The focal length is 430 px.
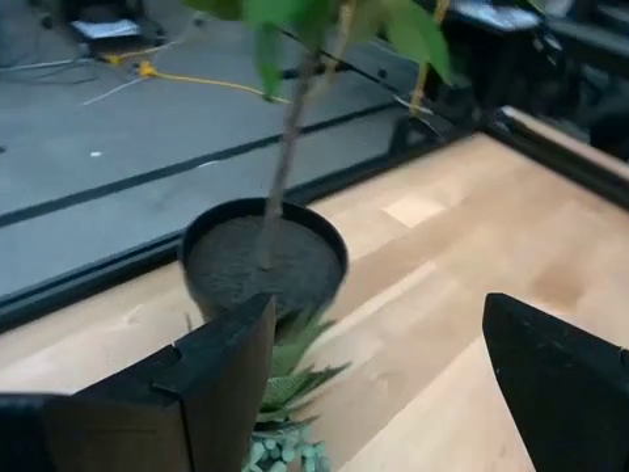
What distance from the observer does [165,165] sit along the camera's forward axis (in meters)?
2.21

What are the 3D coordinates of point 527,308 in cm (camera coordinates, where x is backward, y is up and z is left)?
(-8.8, -1.5, -4.5)

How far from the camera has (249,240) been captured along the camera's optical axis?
333 mm

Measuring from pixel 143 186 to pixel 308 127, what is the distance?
115.9 cm

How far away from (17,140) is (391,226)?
7.701 ft

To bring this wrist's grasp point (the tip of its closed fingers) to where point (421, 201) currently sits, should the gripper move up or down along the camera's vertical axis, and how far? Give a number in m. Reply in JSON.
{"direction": "up", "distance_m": 0.067}

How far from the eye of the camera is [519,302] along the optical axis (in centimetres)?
9.2

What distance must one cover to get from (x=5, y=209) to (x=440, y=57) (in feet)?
6.91

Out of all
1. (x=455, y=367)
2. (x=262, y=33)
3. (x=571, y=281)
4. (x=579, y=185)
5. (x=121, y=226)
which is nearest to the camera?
(x=262, y=33)

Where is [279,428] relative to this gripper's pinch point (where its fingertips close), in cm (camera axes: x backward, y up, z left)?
(-13.0, -8.8, 3.3)

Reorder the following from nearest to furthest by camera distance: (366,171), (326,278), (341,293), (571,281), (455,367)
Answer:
(326,278), (455,367), (341,293), (571,281), (366,171)

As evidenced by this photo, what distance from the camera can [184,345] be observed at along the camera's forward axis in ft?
0.26

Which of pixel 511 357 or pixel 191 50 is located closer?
pixel 511 357

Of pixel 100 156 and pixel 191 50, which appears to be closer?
pixel 100 156

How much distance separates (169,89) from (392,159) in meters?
2.70

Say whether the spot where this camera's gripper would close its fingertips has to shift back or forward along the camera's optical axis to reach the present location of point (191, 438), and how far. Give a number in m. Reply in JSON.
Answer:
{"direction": "back", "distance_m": 0.038}

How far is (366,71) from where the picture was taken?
3.68m

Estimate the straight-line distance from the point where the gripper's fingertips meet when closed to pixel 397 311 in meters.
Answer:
0.32

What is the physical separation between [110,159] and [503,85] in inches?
86.41

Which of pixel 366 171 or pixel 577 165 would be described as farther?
pixel 577 165

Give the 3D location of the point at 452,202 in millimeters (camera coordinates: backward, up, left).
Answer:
(-583, 46, -192)

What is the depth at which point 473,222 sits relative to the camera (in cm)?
55.4

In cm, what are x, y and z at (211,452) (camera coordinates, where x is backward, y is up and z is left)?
(-7.7, -4.0, 1.9)

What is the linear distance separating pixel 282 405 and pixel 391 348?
0.537ft

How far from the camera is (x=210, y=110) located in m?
2.78

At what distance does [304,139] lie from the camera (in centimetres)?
264.4

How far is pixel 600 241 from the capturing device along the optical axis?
0.57 meters
